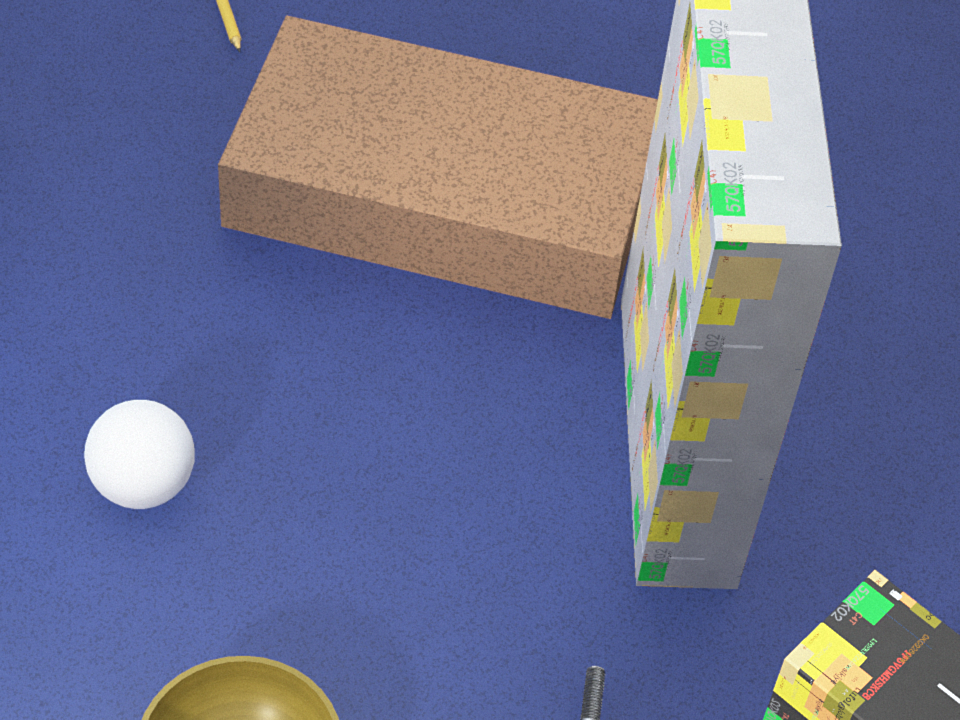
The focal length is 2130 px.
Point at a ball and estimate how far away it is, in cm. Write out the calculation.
Position in the image: (139, 454)
Edge pixels: (101, 493), (177, 416)
Size in the image = √((177 − 101)² + (493 − 416)²) = 108 px
Actual size ≈ 5.5 cm
Depth = focal length × actual size ÷ size in the image = 2130 × 5.5 ÷ 108 = 108.5 cm
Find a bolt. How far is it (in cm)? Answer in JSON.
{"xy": [593, 693], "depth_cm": 105.6}
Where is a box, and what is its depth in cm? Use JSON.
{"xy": [723, 282], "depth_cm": 91.6}
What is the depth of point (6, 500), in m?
1.122
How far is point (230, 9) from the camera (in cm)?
134.9
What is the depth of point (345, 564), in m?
1.111
